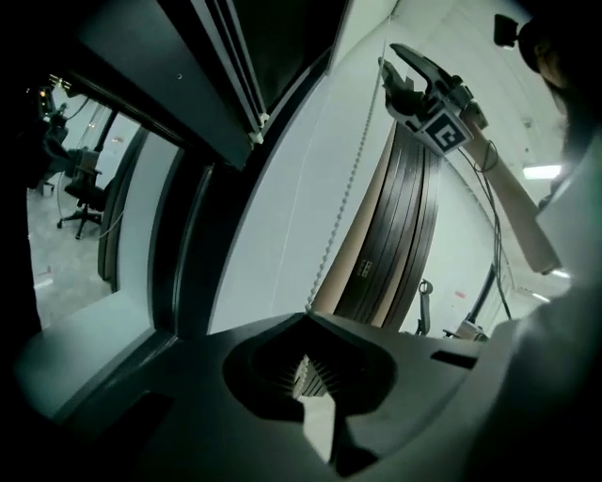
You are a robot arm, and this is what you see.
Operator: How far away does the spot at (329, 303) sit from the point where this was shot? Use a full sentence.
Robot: Looking through the camera, the spot at (329, 303) is about 438 millimeters away.
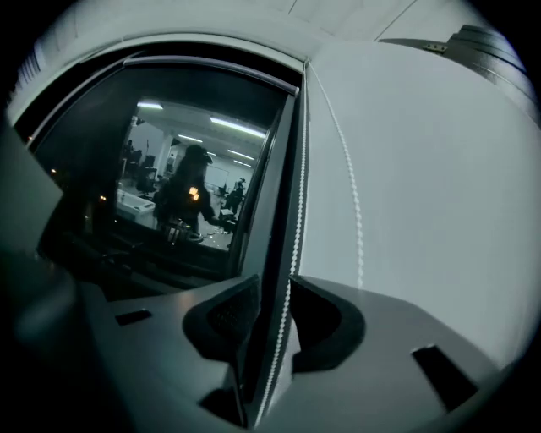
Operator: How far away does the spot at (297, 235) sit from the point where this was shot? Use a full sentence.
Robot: Looking through the camera, the spot at (297, 235) is about 162 millimeters away.
